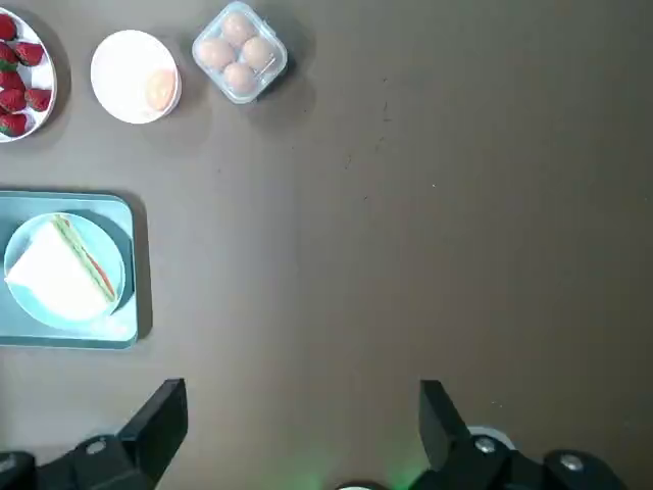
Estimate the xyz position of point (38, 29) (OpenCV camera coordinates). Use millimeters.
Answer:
(-412, -310, 560)

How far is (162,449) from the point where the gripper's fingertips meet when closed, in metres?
0.06

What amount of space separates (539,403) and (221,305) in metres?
0.55

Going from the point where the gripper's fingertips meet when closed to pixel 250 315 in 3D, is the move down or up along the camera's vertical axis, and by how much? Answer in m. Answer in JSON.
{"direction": "down", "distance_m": 0.057}

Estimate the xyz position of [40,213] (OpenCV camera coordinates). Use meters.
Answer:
(-0.444, -0.051, 0.605)

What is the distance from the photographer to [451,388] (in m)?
0.65

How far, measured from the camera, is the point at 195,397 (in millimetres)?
666

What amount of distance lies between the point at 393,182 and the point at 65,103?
1.635 ft

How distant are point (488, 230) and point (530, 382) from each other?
0.881 ft

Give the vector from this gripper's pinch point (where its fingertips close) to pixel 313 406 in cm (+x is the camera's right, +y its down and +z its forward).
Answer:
(-1.5, 21.5, 50.9)

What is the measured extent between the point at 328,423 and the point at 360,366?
118mm

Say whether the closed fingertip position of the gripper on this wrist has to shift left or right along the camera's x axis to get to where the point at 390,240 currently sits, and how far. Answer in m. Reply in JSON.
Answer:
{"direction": "right", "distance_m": 0.104}

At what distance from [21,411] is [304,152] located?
2.154 feet

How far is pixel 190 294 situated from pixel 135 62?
0.35 meters

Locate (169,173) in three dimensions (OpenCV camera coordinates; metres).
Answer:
(-0.239, -0.111, 0.595)

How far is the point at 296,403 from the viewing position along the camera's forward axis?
66.4 centimetres

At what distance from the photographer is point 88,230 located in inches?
23.41

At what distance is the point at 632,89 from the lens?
558mm

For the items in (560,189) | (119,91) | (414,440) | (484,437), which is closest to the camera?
(484,437)

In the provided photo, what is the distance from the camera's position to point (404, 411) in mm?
663

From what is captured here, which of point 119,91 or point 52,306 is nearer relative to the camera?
point 119,91

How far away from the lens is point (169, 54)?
0.53m

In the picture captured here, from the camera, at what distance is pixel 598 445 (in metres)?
0.67

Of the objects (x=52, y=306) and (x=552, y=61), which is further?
(x=52, y=306)

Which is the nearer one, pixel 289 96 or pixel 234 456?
pixel 289 96

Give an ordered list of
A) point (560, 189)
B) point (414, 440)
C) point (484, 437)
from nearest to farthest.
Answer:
point (484, 437) < point (560, 189) < point (414, 440)

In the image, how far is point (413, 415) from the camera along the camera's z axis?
2.178 ft
